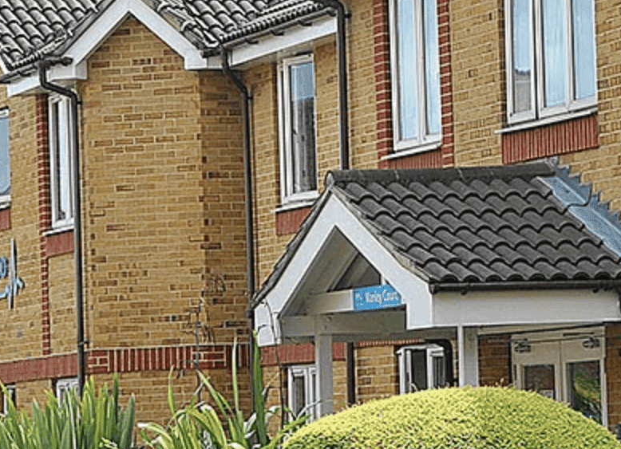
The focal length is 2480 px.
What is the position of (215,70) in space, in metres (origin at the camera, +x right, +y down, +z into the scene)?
(-1.06, -1.71, 27.50)

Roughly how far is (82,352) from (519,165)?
8.98 metres

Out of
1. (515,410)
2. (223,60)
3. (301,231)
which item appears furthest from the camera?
(223,60)

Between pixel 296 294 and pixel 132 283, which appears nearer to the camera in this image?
pixel 296 294

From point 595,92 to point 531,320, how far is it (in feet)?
7.92

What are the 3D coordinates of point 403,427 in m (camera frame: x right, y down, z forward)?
(0.62, 1.35, 16.50)

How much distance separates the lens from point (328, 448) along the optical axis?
16885 mm

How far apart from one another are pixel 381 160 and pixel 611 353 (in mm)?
4729

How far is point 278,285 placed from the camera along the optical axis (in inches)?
837

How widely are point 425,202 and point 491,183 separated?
2.42 ft

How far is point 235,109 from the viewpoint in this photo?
91.1 ft

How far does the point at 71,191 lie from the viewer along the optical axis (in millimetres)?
28774

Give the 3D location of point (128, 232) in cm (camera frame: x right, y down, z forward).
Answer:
(-204, 9, 2800)

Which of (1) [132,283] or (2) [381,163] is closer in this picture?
(2) [381,163]

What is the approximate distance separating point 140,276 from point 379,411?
11.3m

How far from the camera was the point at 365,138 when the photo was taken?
24162 mm

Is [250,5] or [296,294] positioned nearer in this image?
[296,294]

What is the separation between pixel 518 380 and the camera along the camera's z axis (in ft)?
70.9

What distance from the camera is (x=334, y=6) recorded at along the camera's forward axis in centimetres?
2410

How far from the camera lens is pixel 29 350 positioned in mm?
30338

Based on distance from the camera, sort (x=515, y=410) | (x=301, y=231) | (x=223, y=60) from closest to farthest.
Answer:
(x=515, y=410)
(x=301, y=231)
(x=223, y=60)

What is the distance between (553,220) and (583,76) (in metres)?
1.41

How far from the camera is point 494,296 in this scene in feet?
60.8
